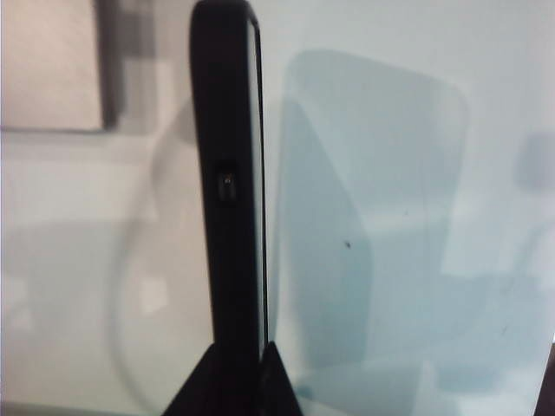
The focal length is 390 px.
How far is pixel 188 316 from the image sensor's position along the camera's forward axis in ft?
0.650

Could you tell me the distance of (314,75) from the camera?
0.164 metres

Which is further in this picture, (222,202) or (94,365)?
(94,365)

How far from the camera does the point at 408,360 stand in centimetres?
19.2

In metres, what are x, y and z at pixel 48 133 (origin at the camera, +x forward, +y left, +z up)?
(0.180, 0.106, 0.033)

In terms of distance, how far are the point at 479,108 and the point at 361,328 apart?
111 millimetres

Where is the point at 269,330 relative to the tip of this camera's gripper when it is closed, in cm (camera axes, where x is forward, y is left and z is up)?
(10.0, -0.2, -2.4)

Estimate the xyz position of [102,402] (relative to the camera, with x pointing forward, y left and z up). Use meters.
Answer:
(0.217, 0.099, -0.108)

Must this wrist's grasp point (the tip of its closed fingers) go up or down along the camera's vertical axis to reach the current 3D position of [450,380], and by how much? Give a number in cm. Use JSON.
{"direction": "down", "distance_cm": 4.7}

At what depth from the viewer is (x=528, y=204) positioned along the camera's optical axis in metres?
0.168

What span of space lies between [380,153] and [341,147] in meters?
0.017

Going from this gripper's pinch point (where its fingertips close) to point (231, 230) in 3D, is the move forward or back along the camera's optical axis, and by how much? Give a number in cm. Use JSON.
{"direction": "back", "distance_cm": 1.9}

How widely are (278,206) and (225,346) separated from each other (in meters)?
0.099

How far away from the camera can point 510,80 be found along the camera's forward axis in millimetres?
157

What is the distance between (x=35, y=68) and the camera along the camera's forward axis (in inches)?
6.09

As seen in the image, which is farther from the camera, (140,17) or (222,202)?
(140,17)

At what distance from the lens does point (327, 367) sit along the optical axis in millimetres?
198

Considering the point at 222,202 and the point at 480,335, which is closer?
the point at 222,202

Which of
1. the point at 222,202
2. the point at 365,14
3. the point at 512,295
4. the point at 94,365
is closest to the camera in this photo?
the point at 222,202

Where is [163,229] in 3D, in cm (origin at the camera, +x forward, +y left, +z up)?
(18.7, 5.6, -1.1)

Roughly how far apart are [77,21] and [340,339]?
176 mm

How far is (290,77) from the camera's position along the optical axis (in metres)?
0.165

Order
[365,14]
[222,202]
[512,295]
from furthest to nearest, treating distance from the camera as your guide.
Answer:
1. [512,295]
2. [365,14]
3. [222,202]

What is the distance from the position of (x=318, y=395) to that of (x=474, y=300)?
0.090 m

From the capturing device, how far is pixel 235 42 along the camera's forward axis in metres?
0.065

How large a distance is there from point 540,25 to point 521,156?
50 millimetres

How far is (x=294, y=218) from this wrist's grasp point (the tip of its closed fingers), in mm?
91
